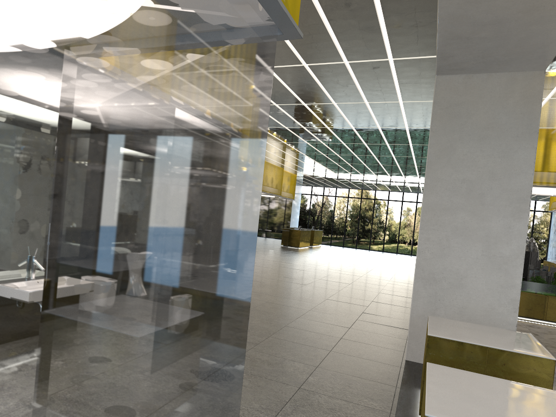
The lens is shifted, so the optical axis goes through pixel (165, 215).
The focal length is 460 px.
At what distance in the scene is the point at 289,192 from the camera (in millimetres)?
36117

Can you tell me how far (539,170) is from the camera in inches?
554

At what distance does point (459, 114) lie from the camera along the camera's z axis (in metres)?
8.44

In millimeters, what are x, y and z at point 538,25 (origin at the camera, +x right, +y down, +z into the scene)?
(5027, -2553, 6235)

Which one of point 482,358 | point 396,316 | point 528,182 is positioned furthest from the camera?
point 396,316

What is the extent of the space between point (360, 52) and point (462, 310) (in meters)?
5.27

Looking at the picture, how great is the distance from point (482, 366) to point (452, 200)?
3.78 m

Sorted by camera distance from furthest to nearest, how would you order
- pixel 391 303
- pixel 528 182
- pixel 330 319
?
pixel 391 303 > pixel 330 319 > pixel 528 182

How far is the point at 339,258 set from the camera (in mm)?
31342

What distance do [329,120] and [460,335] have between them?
1108 cm

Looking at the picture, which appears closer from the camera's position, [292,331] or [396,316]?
[292,331]

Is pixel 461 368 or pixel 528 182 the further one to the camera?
pixel 528 182

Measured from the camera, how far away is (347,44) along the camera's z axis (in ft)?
29.3

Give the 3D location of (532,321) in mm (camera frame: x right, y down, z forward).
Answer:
(11278, 3266, 14256)

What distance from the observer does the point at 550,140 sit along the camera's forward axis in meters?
14.0

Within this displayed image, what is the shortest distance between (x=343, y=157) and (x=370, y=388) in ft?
64.2

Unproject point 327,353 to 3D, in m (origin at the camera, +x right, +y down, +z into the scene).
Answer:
(3.03, 2.58, 8.69)

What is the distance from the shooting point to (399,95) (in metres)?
12.2

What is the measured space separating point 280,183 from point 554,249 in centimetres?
2341

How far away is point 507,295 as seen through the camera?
8.01 meters

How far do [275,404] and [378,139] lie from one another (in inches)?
600

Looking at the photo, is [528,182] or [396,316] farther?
[396,316]

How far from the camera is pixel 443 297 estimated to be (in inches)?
334
